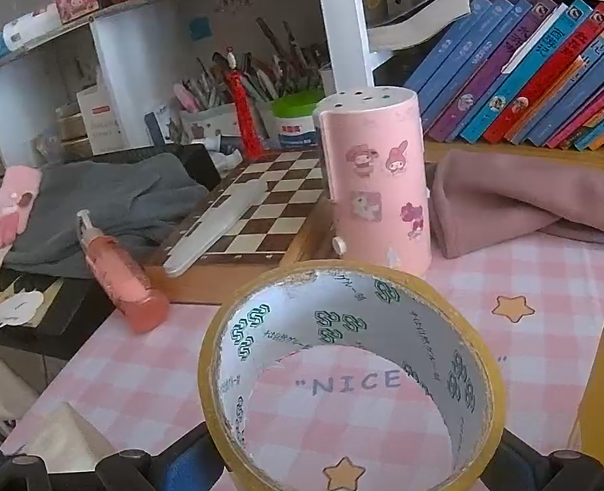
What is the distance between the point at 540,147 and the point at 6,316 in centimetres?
66.7

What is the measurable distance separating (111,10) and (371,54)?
413 mm

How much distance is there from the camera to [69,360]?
1.533 ft

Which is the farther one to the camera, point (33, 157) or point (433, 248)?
point (33, 157)

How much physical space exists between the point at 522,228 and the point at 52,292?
0.510m

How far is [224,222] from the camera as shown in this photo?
0.478 metres

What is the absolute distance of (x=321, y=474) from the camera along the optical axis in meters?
0.277

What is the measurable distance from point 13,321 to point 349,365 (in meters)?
0.381

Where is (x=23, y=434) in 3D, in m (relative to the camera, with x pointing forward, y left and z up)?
(0.350, 0.244, -0.151)

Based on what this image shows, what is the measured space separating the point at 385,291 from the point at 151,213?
1.454ft

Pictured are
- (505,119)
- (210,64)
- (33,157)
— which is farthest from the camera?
(33,157)

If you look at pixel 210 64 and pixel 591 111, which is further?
pixel 210 64

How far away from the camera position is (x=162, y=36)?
812mm

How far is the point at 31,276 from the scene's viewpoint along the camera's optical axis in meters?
0.549

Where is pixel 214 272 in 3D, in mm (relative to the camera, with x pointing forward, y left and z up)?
(432, 78, -23)

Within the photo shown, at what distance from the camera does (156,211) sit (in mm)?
536

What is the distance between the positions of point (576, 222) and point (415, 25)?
0.273m

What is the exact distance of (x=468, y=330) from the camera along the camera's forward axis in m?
0.122

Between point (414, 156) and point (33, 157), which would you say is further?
point (33, 157)

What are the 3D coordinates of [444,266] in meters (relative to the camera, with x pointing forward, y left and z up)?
(0.439, -0.131, -0.018)

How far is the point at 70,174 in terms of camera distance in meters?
0.667

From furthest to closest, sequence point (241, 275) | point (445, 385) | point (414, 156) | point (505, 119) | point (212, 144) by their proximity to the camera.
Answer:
point (212, 144)
point (505, 119)
point (241, 275)
point (414, 156)
point (445, 385)

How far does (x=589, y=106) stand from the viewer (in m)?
0.496
